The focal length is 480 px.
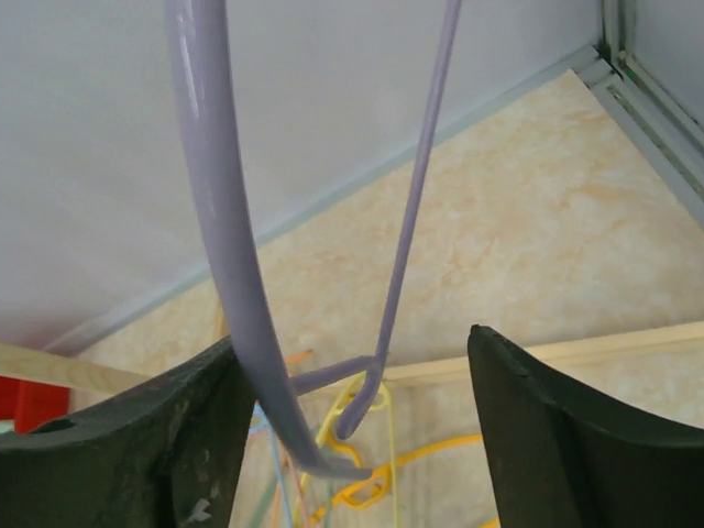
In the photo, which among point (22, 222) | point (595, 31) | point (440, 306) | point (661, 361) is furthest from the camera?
point (22, 222)

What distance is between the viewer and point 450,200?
0.567 meters

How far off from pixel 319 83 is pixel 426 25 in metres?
0.131

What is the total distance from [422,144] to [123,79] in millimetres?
338

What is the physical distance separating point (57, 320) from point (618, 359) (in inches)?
30.98

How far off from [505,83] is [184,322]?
549mm

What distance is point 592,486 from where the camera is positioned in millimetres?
65

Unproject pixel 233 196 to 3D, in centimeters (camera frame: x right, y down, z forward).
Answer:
(-2.0, -1.2, 8.2)

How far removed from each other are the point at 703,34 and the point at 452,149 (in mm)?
274

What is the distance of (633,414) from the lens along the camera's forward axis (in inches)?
3.05

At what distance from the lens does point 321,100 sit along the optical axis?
1.818ft

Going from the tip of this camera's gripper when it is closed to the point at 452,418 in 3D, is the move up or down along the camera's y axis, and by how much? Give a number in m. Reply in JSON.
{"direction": "down", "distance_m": 0.133}

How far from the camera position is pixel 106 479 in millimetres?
62

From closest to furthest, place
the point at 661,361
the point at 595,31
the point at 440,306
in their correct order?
1. the point at 661,361
2. the point at 440,306
3. the point at 595,31

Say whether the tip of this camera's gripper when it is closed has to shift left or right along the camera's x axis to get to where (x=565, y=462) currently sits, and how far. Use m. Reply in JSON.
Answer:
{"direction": "right", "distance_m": 0.029}

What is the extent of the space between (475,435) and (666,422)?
1.348 ft

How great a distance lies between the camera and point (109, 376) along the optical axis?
48.5 centimetres

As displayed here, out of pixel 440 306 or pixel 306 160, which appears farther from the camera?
pixel 306 160

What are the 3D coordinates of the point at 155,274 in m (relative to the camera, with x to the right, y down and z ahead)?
(-0.296, 0.016, 0.737)

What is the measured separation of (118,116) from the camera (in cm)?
51.4

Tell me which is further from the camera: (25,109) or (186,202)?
(186,202)

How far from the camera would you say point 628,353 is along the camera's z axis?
16.24 inches

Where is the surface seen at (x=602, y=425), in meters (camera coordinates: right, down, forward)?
(0.038, 0.024, 0.069)

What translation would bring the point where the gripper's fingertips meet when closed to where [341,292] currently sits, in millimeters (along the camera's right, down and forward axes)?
(-17, 13, 443)

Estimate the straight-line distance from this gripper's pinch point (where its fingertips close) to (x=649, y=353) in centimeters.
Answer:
37.1

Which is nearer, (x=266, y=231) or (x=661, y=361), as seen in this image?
(x=661, y=361)

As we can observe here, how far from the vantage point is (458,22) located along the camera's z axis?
1.631 ft
